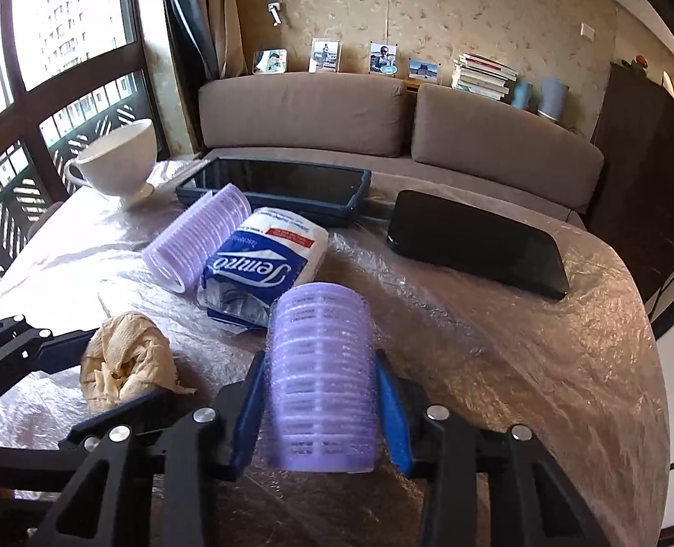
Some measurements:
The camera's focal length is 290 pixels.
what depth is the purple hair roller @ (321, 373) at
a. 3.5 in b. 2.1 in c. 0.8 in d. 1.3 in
a
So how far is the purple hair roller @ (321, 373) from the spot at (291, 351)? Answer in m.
0.014 m.
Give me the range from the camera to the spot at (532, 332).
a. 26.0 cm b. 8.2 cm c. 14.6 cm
c
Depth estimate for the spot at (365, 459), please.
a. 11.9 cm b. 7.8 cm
b
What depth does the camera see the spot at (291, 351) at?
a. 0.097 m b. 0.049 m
a
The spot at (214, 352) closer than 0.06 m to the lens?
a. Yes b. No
b
